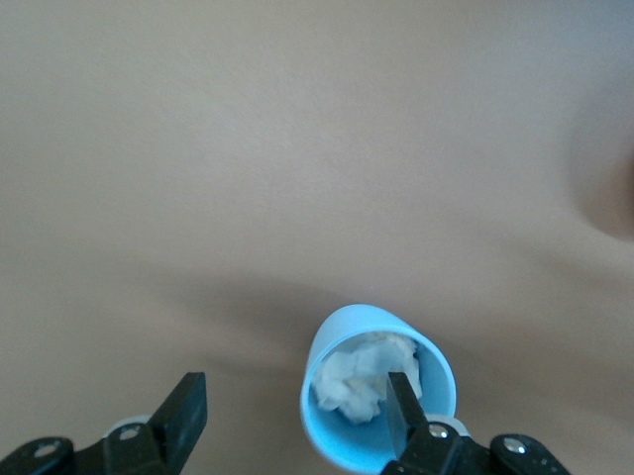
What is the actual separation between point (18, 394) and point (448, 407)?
0.312m

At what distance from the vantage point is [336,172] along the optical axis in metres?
0.288

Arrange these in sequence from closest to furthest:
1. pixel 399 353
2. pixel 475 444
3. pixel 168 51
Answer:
pixel 475 444 < pixel 399 353 < pixel 168 51

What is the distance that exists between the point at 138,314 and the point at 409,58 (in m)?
0.280

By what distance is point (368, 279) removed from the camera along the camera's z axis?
0.963 ft

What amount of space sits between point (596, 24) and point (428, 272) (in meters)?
0.225

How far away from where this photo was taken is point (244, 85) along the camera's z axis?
11.08 inches

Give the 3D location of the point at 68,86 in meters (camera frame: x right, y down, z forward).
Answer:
(-0.183, -0.113, 0.277)

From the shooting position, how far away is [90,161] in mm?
281

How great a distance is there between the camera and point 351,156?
0.287m

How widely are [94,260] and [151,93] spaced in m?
0.131

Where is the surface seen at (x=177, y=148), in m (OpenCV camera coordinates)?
(-0.105, -0.069, 0.283)

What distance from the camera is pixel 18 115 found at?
0.278 meters

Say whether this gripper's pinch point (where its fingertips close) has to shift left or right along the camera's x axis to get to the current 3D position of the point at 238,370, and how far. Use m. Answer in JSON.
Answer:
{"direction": "left", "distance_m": 0.053}

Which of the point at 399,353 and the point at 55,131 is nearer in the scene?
the point at 399,353

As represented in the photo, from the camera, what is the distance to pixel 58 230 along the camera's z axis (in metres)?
0.284

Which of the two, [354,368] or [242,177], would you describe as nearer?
[354,368]

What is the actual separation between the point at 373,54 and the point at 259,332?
0.225 metres

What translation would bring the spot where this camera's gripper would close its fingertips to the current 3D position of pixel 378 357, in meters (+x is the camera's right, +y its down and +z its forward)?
(0.047, 0.011, 0.077)

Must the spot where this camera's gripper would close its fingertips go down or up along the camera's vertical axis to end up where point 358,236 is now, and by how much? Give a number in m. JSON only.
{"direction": "up", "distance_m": 0.067}

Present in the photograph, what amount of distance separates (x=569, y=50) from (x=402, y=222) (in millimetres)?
180

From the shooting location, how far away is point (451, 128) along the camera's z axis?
28.8 cm

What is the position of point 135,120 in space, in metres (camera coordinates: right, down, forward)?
(-0.136, -0.090, 0.281)

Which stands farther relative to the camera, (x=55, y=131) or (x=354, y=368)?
(x=55, y=131)

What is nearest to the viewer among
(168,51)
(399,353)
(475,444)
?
(475,444)

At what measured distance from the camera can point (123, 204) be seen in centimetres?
28.4

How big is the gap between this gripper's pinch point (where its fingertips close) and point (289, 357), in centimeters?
13.5
